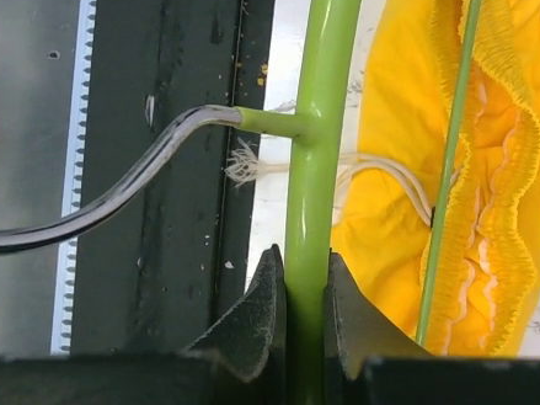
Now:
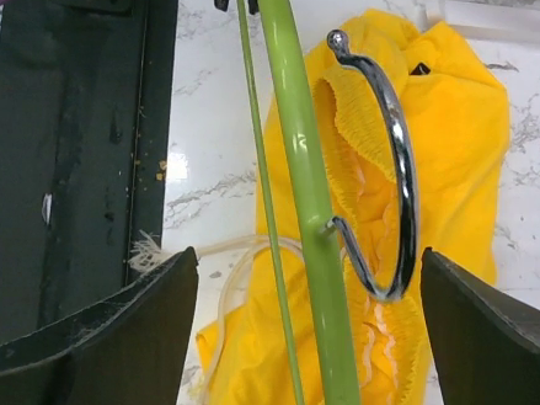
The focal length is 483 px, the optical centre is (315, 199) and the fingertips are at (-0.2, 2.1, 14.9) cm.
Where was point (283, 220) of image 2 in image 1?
[387, 140]
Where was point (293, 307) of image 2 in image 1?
[388, 235]
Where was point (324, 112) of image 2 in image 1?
[446, 17]
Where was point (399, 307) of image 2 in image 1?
[507, 249]
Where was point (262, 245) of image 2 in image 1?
[362, 165]
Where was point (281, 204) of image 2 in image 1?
[387, 122]
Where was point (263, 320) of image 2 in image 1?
[356, 245]
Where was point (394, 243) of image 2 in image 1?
[512, 175]
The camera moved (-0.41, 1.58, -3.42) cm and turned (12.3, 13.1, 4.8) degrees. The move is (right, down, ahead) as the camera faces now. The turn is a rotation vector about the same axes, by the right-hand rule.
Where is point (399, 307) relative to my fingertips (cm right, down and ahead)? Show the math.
Match in image 1: (507, 249)
Lens distortion: small
Without the rotation = (507, 249) rotated by (-12.3, -13.1, -4.8) degrees = (401, 340)
Disparity in y = 340 - 307 = 33 px
Pixels from centre = 340 - 199 = 141 px
Depth = (focal length * move down - pixels from centre * move ahead) / disparity = (483 * 1.58 - 141 * (-3.42)) / 33 = (763.14 - (-482.22)) / 33 = 1245.36 / 33 = 37.7 cm
Right of the camera = (x - centre x) * depth / focal length = (399 - 315) * 37.7 / 483 = 6.6 cm
Down from the camera = (y - centre y) * depth / focal length = (307 - 199) * 37.7 / 483 = 8.4 cm
From the fingertips = (right, down, depth) - fingertips = (6.6, 8.4, 37.7) - (-0.2, 2.1, 14.9) = (6.8, 6.3, 22.8) cm
If I closed now, would that point be between the fingertips? no
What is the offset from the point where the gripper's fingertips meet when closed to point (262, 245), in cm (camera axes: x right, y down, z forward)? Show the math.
Match in image 1: (362, 165)
Lens distortion: small
Without the rotation = (362, 165) rotated by (-12.3, -13.1, -4.8) degrees = (252, 270)
Disparity in y = 270 - 245 = 25 px
Pixels from centre = 270 - 199 = 71 px
Depth = (focal length * move down - pixels from centre * move ahead) / disparity = (483 * 1.58 - 71 * (-3.42)) / 25 = (763.14 - (-242.82)) / 25 = 1005.96 / 25 = 40.2 cm
Right of the camera = (x - centre x) * depth / focal length = (262 - 315) * 40.2 / 483 = -4.4 cm
Down from the camera = (y - centre y) * depth / focal length = (245 - 199) * 40.2 / 483 = 3.8 cm
From the fingertips = (right, down, depth) - fingertips = (-4.4, 3.8, 40.2) - (-0.2, 2.1, 14.9) = (-4.2, 1.7, 25.3) cm
If I closed now, would that point be between the fingertips? no
